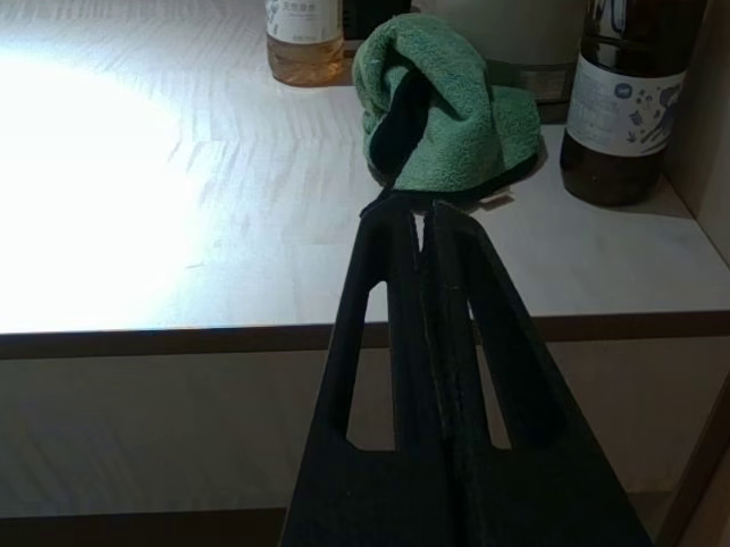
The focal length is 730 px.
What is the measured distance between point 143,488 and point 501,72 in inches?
14.95

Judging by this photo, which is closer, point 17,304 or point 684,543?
point 17,304

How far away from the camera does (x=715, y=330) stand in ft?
1.346

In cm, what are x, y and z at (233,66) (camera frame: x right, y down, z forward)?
(-11.5, -18.1, 63.6)

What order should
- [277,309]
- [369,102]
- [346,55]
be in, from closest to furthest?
[277,309]
[369,102]
[346,55]

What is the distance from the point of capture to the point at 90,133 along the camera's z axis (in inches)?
21.45

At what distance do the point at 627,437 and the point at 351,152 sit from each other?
0.881 feet

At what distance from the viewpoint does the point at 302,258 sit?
17.14 inches

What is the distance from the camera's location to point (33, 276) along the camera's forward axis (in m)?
0.420

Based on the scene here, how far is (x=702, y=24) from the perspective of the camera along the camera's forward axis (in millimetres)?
422

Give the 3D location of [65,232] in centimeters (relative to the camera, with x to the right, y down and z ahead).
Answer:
(-18.6, -2.6, 45.2)

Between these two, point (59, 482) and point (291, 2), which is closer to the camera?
point (59, 482)

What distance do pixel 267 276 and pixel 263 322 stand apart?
3.7 centimetres

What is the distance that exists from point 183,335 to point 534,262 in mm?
205

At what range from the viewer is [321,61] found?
59.9 centimetres

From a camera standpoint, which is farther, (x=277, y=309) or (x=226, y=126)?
(x=226, y=126)

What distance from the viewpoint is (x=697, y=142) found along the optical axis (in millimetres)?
447

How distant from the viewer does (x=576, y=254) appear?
1.434ft

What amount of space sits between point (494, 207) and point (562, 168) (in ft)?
0.187

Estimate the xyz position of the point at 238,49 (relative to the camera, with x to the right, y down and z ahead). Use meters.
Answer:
(-0.116, -0.206, 0.666)

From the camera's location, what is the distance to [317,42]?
586 millimetres

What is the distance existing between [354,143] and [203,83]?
16.1 cm

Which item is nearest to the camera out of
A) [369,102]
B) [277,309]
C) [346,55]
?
[277,309]
